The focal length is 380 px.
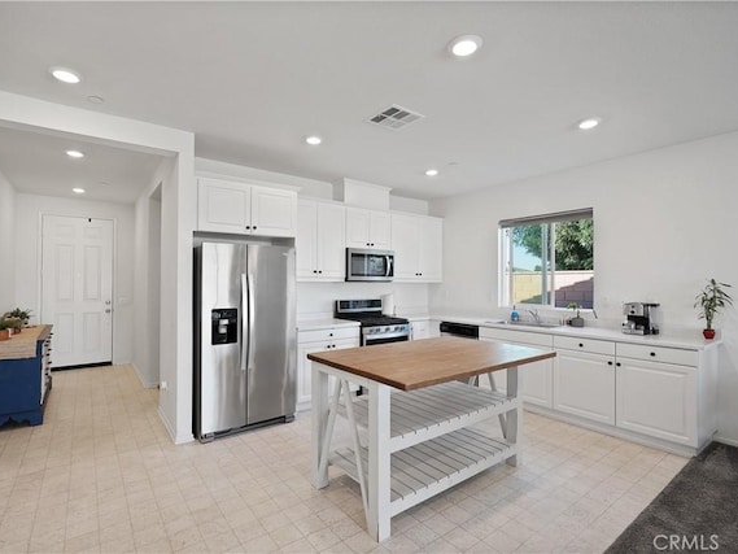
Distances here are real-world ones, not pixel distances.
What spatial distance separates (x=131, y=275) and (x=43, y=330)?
6.63ft

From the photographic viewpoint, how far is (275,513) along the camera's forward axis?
87.2 inches

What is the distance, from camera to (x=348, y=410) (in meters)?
2.24

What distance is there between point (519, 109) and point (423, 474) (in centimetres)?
255

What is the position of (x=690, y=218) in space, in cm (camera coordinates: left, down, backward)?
(-287, -52, -344)

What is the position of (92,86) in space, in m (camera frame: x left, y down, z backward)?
(1.75, -1.21, -2.37)

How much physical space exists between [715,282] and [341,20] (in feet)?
11.9

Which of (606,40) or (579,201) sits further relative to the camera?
(579,201)

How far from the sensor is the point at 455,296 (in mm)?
5478

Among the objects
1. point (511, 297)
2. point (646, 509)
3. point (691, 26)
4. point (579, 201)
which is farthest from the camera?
point (511, 297)

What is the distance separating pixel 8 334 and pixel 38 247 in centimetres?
256

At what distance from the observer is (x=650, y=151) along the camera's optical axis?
3.64 metres

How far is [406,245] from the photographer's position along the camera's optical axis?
16.9ft

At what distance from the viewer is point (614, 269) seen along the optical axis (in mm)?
3906

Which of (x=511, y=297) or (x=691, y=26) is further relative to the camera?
(x=511, y=297)

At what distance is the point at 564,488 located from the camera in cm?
252

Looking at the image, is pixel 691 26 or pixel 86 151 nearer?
pixel 691 26

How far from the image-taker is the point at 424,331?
16.5ft

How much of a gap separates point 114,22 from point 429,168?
3.03 m

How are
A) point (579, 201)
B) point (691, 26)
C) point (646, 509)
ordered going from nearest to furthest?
1. point (691, 26)
2. point (646, 509)
3. point (579, 201)

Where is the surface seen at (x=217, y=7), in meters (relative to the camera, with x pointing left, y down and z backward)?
(0.69, -1.23, -1.72)

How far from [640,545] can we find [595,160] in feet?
11.0

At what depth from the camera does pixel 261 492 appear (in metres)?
2.43
